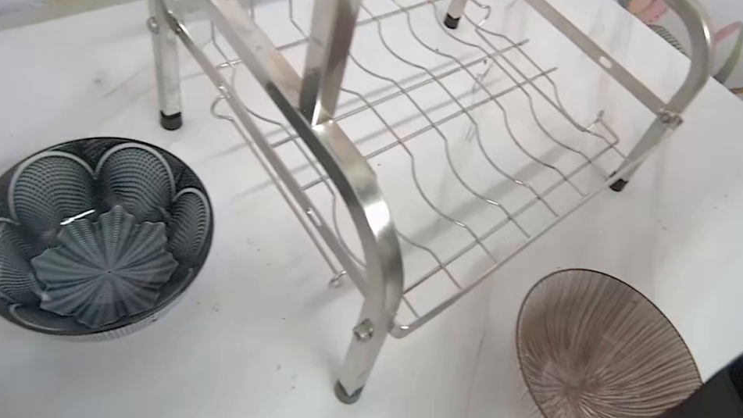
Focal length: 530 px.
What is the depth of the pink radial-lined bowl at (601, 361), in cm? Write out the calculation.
Real size ≈ 9.6 cm
Edges: (543, 417), (677, 332)
Apparent size = √((677 − 543)² + (417 − 332)²) = 159 px
Distance from the camera = focal length × real size ÷ apparent size = 530 × 9.6 ÷ 159 = 32.0 cm
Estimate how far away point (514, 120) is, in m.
0.496
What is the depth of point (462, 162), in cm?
44.7
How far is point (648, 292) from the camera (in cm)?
41.5
